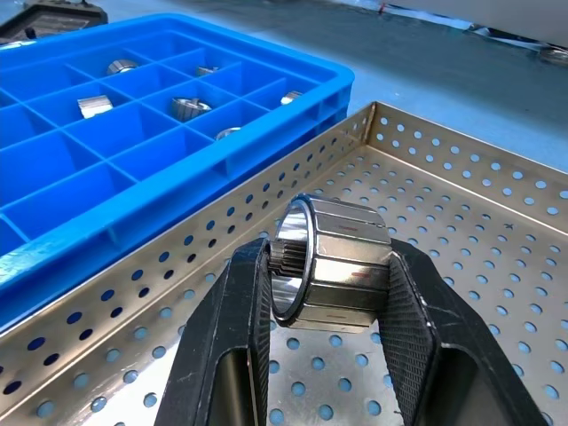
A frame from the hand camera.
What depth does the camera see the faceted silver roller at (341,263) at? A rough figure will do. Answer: 8 cm.
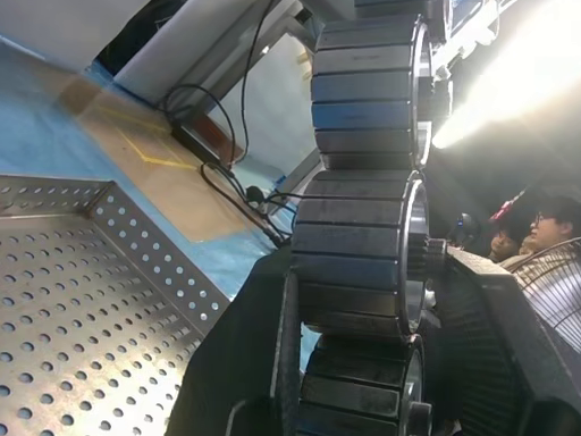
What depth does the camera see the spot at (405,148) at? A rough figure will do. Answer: 9 cm.
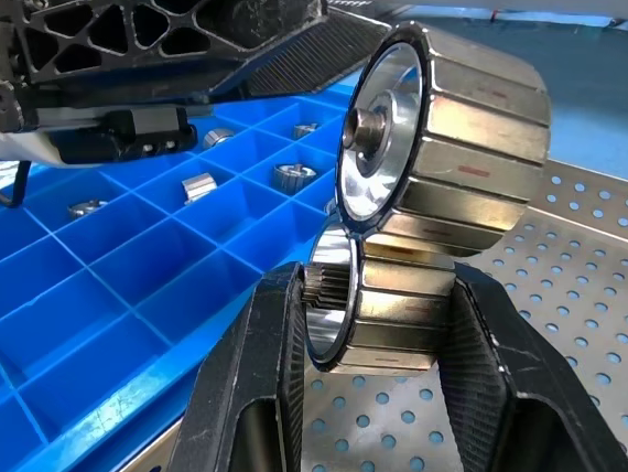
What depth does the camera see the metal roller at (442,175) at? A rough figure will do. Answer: 7 cm.
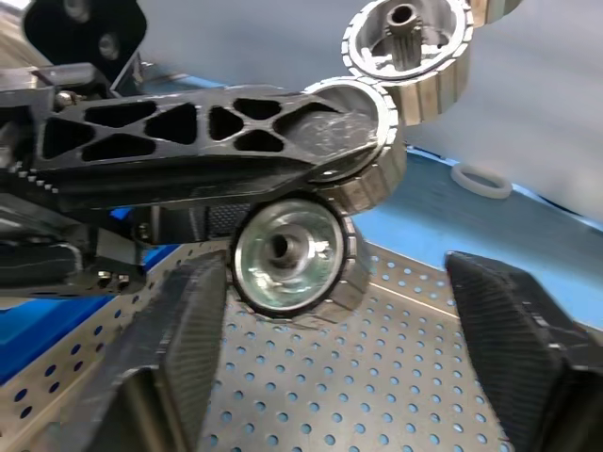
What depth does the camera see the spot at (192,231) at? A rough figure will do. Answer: 13 cm.
